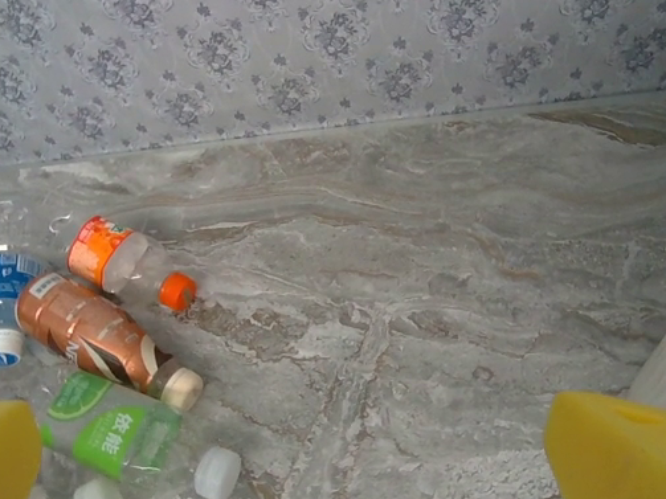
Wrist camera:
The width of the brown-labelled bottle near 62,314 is 5 centimetres.
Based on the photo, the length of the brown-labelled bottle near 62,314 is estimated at 17 centimetres.
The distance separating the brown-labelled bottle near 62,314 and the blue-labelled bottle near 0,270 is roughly 9 centimetres.
